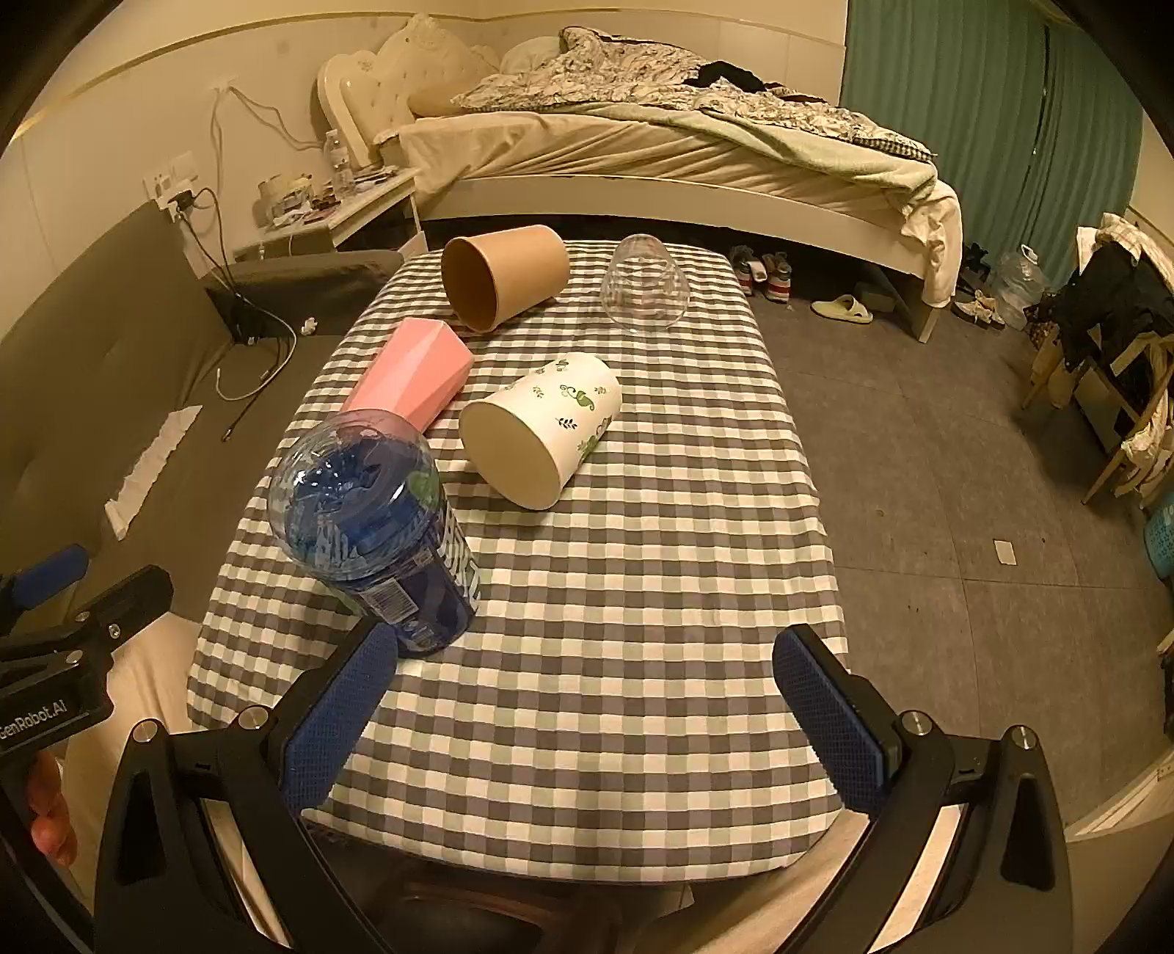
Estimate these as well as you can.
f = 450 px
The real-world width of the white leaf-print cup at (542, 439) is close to 6 cm.
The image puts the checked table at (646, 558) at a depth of 24 cm.
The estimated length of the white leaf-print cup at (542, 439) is 10 cm.
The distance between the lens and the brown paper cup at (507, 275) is 32 cm.
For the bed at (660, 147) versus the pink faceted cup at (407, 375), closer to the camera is the pink faceted cup.
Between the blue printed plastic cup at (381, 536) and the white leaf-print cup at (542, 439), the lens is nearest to the blue printed plastic cup.
